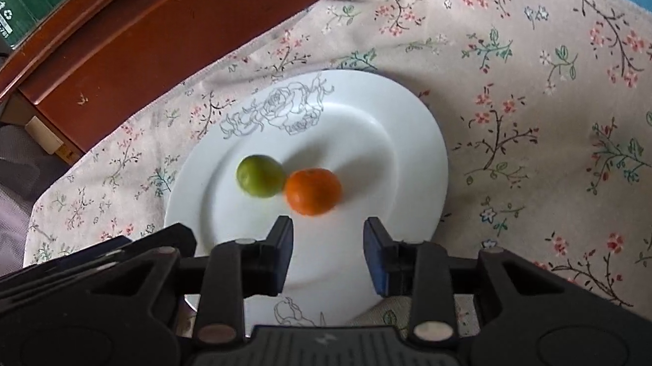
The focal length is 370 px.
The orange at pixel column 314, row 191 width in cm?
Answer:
3.5 centimetres
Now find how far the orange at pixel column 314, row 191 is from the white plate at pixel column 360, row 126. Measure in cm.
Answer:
6.8 centimetres
